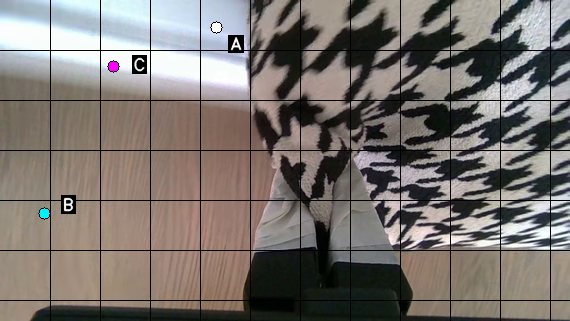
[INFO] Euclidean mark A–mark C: 8.9 cm
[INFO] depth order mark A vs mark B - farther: mark B
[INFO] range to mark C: 22.7 cm
